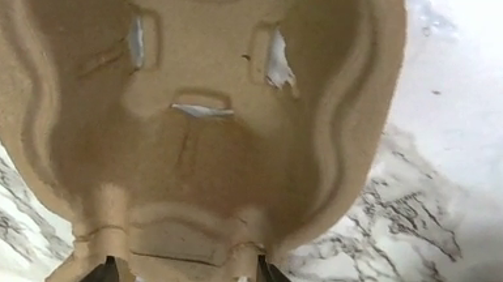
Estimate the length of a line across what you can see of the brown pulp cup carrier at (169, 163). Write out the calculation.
True span ≈ 9.2 cm
Edge pixels: (13, 163), (370, 163)
Span in pixels = 370 − 13 = 357 px
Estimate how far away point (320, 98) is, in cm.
13.1
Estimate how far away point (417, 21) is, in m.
0.155
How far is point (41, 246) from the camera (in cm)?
23.6
